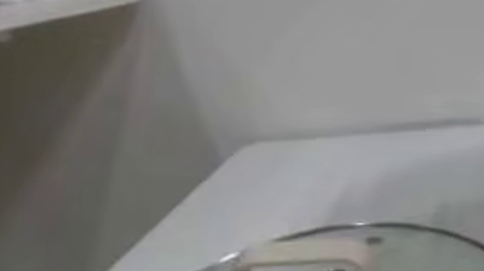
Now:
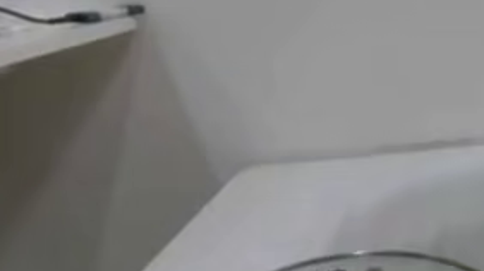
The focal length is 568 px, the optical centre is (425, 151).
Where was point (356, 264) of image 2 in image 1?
[356, 234]
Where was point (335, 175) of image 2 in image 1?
[337, 151]
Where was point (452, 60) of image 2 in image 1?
[456, 38]
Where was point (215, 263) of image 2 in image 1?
[214, 233]
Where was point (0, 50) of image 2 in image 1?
[1, 15]
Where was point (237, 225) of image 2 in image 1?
[237, 197]
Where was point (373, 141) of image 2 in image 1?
[375, 119]
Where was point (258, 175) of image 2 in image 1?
[259, 151]
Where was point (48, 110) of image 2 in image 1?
[50, 83]
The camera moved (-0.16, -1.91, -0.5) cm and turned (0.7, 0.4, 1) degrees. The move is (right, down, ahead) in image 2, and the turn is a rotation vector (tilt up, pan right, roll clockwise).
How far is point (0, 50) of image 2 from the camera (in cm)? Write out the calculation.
Match in image 1: (1, 15)
Lens distortion: too large to triangulate
Estimated depth ≈ 51.1 cm
